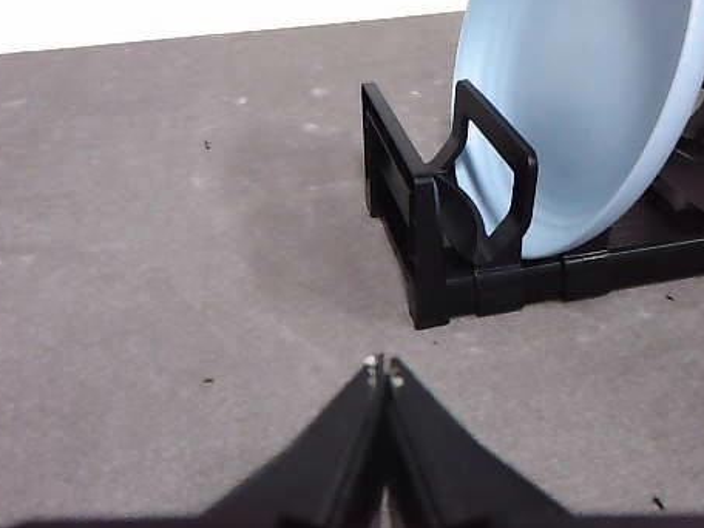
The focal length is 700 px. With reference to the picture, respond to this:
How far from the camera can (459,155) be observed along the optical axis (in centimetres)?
40.0

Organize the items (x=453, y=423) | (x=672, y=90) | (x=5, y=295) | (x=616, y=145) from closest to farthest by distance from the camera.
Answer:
(x=453, y=423) < (x=672, y=90) < (x=616, y=145) < (x=5, y=295)

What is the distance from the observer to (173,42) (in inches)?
27.82

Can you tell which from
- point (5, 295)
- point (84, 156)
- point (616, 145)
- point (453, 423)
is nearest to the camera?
point (453, 423)

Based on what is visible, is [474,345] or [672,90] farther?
[474,345]

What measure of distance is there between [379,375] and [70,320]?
26.2cm

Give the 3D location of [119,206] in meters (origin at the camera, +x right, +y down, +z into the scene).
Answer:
(-0.141, -0.036, 0.434)

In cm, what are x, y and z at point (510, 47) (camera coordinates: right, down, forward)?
(8.9, -12.2, 38.7)

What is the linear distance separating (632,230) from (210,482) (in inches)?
9.70

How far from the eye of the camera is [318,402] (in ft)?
0.950

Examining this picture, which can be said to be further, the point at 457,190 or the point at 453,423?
the point at 457,190

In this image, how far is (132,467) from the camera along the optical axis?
0.269m

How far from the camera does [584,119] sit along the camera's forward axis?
32.3 cm

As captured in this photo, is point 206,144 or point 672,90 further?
point 206,144

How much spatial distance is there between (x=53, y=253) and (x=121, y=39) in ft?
1.316

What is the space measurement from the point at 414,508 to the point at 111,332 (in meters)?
0.270

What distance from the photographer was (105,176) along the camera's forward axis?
1.543 feet

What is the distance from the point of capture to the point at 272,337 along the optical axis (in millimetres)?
325

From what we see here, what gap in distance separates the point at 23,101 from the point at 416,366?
0.453 m

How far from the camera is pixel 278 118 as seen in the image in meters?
0.539

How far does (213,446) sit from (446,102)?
0.359 m

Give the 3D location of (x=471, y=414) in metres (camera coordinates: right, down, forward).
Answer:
(0.047, 0.060, 0.278)

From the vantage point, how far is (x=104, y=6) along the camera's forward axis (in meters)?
0.700
